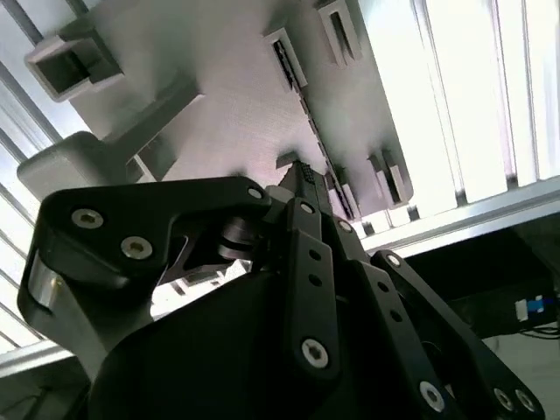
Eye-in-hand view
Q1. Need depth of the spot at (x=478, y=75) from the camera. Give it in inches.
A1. about 9.2 in

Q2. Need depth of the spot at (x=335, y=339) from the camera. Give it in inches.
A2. about 2.8 in

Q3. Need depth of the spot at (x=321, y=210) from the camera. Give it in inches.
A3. about 5.3 in

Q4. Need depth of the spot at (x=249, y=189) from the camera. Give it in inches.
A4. about 4.7 in

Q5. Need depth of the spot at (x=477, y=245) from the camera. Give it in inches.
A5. about 43.4 in

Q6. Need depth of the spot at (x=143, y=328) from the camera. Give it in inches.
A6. about 2.5 in

